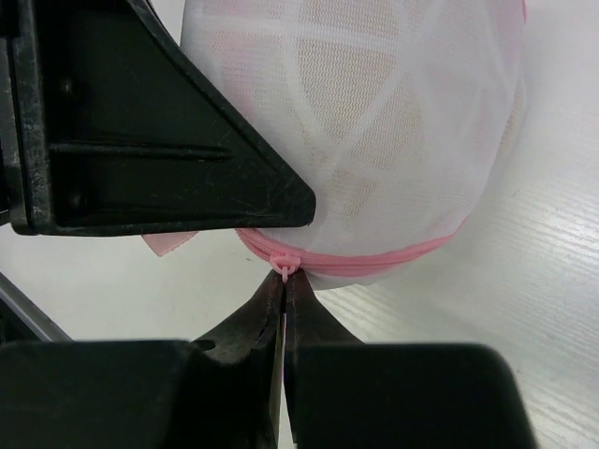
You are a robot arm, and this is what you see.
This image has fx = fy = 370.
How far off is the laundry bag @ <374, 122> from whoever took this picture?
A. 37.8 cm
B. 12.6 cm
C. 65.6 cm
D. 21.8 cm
B

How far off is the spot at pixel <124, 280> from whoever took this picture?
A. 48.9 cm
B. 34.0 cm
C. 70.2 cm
B

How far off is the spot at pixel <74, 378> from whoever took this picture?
3.2 cm.

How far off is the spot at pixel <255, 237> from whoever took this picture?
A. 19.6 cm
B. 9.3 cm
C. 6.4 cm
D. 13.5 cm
D

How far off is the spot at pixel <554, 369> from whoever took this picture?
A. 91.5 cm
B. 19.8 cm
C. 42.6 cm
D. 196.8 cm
B

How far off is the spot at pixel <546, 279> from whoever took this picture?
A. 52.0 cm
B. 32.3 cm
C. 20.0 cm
C

